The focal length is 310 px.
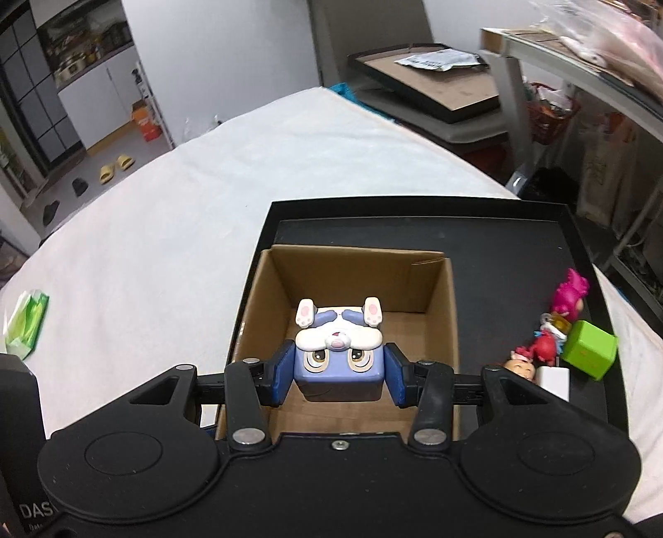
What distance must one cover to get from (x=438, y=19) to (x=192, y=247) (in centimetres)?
101.2

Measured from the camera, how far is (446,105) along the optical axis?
57.1 cm

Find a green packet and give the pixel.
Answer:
[27, 323]

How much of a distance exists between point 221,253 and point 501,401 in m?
0.389

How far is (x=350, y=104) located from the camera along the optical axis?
601mm

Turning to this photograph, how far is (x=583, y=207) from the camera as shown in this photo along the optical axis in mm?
544

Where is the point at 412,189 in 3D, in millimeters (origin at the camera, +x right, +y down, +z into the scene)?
(103, -120, 424)

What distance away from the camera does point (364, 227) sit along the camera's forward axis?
38.4 cm

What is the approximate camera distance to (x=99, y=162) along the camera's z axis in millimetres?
1713

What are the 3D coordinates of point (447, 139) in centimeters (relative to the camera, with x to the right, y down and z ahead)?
(20.8, -26.0, 53.7)

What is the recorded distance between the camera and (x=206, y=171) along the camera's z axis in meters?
0.527

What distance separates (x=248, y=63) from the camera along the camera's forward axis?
1267 millimetres

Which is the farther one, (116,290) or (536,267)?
(116,290)

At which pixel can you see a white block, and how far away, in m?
(553, 383), 0.231 m

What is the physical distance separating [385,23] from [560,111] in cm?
56.1

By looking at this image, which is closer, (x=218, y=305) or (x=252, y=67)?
(x=218, y=305)

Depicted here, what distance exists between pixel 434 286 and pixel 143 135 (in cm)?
224.4

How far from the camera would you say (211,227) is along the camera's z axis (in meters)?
0.430

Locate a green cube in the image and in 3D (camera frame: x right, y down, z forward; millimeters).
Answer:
(589,352), at (240, 76, 220)

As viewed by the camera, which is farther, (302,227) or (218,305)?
(302,227)
